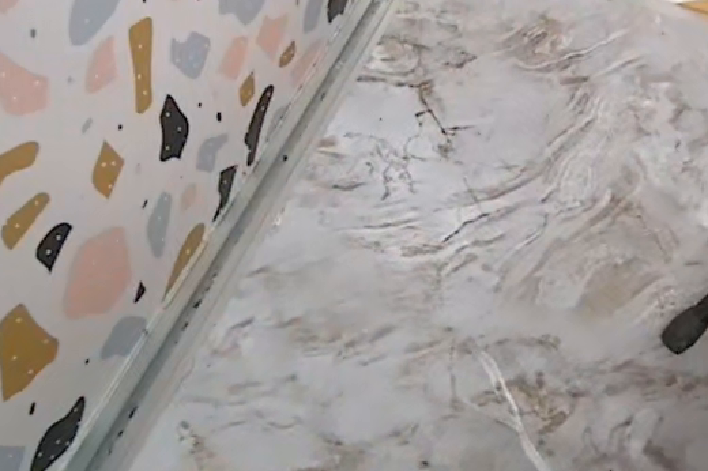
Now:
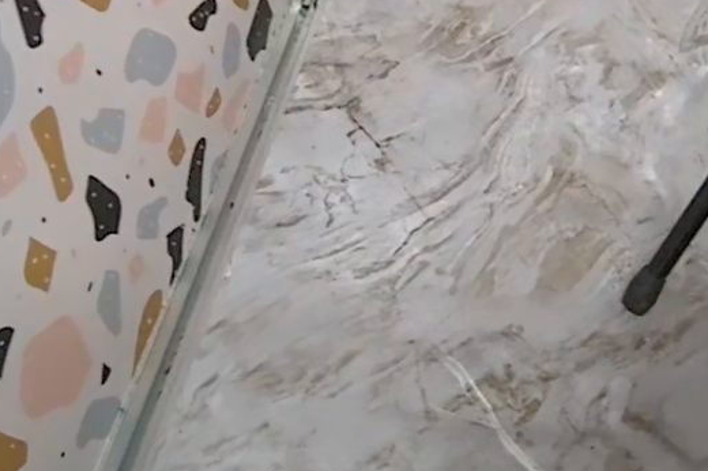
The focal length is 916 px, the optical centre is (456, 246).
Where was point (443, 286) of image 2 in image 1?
[488, 282]
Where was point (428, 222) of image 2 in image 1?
[482, 217]
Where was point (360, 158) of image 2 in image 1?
[424, 140]
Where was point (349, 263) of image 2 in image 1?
[398, 239]
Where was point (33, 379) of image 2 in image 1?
[77, 280]
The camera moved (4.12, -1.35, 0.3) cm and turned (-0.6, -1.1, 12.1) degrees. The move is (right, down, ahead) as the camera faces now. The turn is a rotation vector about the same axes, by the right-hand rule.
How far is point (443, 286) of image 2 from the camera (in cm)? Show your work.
Match in image 1: (488, 282)
Lens distortion: small
Without the rotation = (488, 282) rotated by (0.6, 1.1, -12.1) degrees = (511, 263)
Shift in x = 511 − 443 = 68 px
Pixels from centre = 511 − 456 = 55 px
Depth = (focal length × move right − pixels from centre × move ahead) / shift = (916 × 4.12 − 55 × 0.3) / 68 = (3773.92 − 16.5) / 68 = 3757.42 / 68 = 55.3 cm
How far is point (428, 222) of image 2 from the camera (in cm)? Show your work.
Match in image 1: (482, 217)
Lens distortion: small
Without the rotation = (482, 217) rotated by (0.6, 1.1, -12.1) degrees = (492, 201)
Shift in x = 492 − 428 = 64 px
Pixels from centre = 492 − 456 = 36 px
Depth = (focal length × move right − pixels from centre × move ahead) / shift = (916 × 4.12 − 36 × 0.3) / 64 = (3773.92 − 10.8) / 64 = 3763.12 / 64 = 58.8 cm
